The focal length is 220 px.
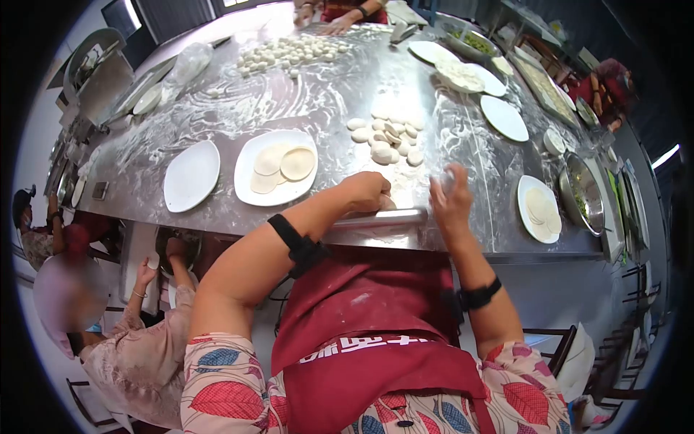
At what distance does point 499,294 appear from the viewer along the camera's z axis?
0.291 m

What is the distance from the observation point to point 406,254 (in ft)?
1.500

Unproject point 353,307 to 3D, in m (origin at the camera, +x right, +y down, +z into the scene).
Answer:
(0.005, 0.146, 0.367)

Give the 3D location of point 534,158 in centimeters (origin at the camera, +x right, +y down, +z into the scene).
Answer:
(58.1, -20.5, 49.4)

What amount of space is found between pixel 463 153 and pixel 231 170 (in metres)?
0.551

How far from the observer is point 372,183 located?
1.090 ft

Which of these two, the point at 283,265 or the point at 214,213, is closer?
the point at 283,265

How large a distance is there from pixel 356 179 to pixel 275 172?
7.97 inches

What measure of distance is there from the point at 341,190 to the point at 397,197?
0.561 feet

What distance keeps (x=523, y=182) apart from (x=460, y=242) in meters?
0.333

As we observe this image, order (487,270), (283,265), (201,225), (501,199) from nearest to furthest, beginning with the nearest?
(283,265) → (487,270) → (201,225) → (501,199)

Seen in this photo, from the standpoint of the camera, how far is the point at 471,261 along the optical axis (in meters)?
0.316

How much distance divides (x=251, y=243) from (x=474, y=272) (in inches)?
12.96

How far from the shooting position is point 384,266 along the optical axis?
0.453 meters

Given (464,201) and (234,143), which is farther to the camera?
(234,143)

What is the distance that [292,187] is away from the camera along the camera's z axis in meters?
0.419

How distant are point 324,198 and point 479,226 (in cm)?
34.5

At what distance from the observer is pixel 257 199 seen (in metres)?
0.410

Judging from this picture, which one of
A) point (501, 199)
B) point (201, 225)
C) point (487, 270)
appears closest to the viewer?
point (487, 270)

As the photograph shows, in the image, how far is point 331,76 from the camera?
21.00 inches

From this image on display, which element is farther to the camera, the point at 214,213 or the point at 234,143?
the point at 234,143

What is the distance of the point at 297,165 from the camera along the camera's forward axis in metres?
0.424

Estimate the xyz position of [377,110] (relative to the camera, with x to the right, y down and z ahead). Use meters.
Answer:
(0.066, -0.282, 0.498)
